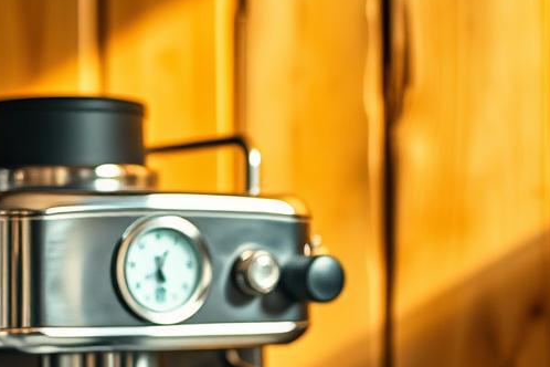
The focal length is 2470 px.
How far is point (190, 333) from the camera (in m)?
1.09
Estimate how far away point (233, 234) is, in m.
1.10
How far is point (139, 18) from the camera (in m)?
1.41
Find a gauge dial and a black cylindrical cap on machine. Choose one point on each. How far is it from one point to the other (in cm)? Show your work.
Gauge dial: pixel (164, 269), depth ≈ 107.4 cm
Black cylindrical cap on machine: pixel (63, 132), depth ≈ 110.8 cm
Difference across the image ≈ 8.0 cm
Depth difference = 110.8 - 107.4 = 3.4 cm
Total distance = √(difference across the image² + depth difference²) = √(8.0² + 3.4²) = 8.7 cm
